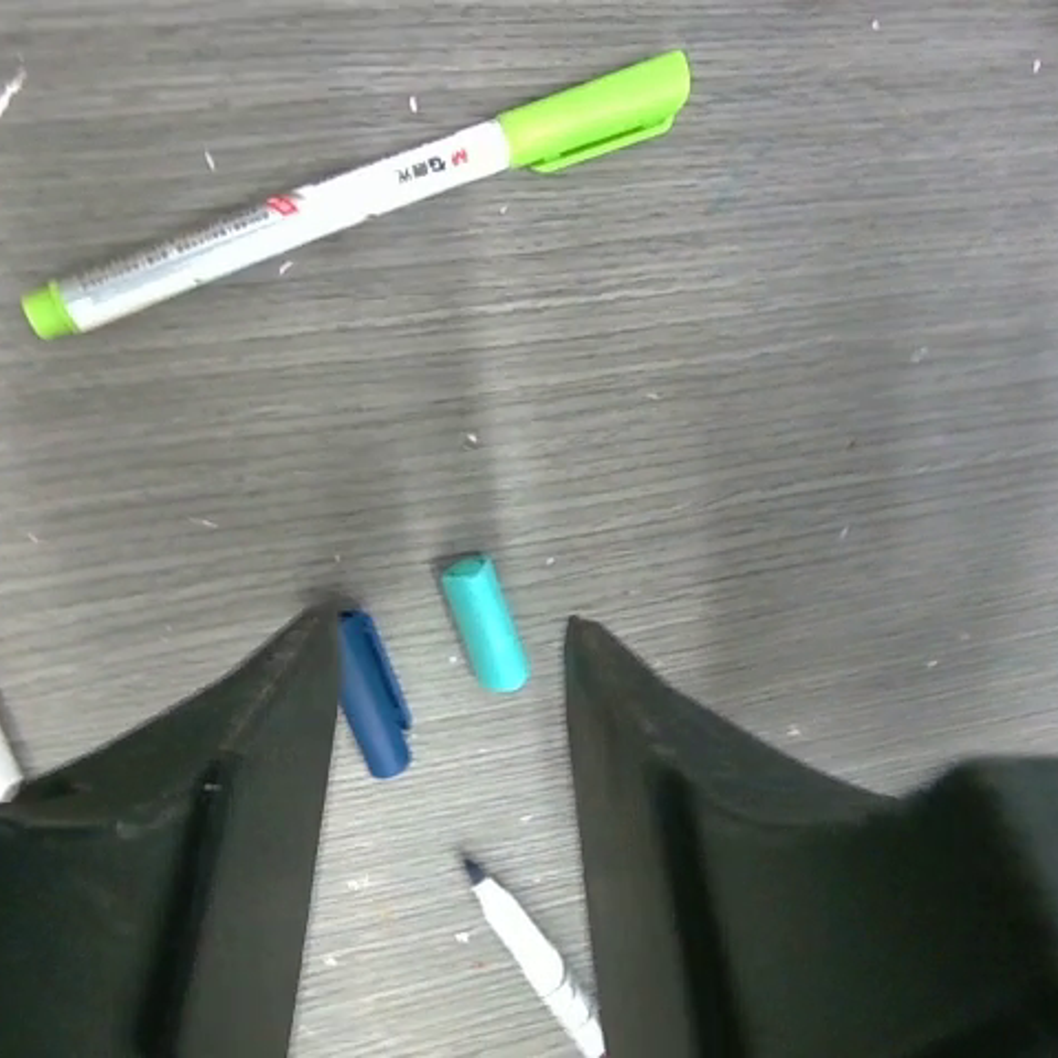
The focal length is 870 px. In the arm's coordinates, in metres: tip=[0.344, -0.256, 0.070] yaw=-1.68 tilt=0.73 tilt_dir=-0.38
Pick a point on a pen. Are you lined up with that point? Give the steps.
Pen: at (624, 109)
Spot straight below the gripper: (398, 566)
Gap right in the picture ≈ 0.045 m
Gap up in the picture ≈ 0.097 m
Picture right, in the arm's axes = (cos(yaw), sin(yaw)) = (cos(-1.68), sin(-1.68)) = (-0.109, -0.994)
Picture up, in the arm's axes = (-sin(yaw), cos(yaw)) = (0.994, -0.109)
Move = gap right · picture right + gap up · picture up = 0.045 · (-0.109, -0.994) + 0.097 · (0.994, -0.109) = (0.092, -0.055) m
New position = tip + move = (0.344, -0.256) + (0.092, -0.055) = (0.436, -0.311) m
Distance to move = √(0.092² + (-0.055)²) = 0.107 m
Lined up (within 0.02 m)? 0.107 ≥ 0.02, so no
